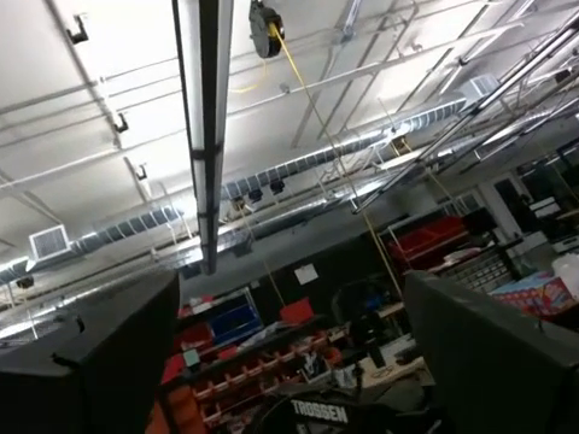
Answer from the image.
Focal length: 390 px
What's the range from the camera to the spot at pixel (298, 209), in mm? 5028 millimetres.
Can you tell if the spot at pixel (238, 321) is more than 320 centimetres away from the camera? Yes.
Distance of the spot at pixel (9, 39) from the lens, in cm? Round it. 200 centimetres.
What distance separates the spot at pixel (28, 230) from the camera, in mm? 3777 millimetres.
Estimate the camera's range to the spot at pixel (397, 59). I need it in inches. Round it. 148 inches.
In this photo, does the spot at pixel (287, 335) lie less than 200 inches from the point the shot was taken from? Yes.
